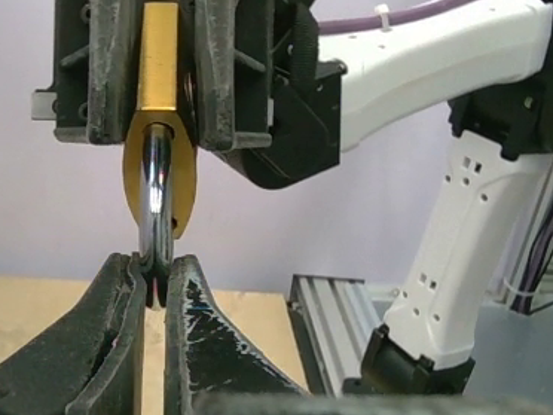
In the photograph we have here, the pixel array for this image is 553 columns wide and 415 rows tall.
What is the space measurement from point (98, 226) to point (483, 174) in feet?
1.65

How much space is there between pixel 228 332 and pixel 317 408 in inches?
2.51

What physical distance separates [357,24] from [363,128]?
0.224 ft

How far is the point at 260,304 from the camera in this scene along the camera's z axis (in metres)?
0.85

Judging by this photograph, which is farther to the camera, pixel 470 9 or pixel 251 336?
pixel 251 336

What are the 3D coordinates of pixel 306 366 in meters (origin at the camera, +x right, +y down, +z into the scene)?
(0.032, 0.183, 0.767)

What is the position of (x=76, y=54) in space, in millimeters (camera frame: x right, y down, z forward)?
(-57, -43, 173)

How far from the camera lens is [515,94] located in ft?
1.50

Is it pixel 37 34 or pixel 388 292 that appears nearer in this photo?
pixel 37 34

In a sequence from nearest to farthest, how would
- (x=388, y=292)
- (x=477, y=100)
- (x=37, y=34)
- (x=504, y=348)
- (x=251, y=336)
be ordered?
(x=477, y=100), (x=37, y=34), (x=251, y=336), (x=504, y=348), (x=388, y=292)

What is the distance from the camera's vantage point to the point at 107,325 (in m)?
0.10

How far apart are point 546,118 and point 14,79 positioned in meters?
0.56

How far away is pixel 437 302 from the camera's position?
540 millimetres

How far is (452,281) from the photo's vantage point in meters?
0.53

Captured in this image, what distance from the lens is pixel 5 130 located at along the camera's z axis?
0.74 metres

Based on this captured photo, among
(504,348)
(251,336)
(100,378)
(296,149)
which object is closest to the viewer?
(100,378)

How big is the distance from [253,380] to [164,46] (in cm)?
8.6

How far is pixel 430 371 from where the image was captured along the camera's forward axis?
0.55 metres

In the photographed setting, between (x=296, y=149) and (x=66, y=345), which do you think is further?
(x=296, y=149)

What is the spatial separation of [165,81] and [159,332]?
5.9cm

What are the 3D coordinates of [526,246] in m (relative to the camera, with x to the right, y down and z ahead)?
(0.324, 0.048, 0.893)

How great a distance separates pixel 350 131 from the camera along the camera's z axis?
0.36 metres

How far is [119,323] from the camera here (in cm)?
9.8
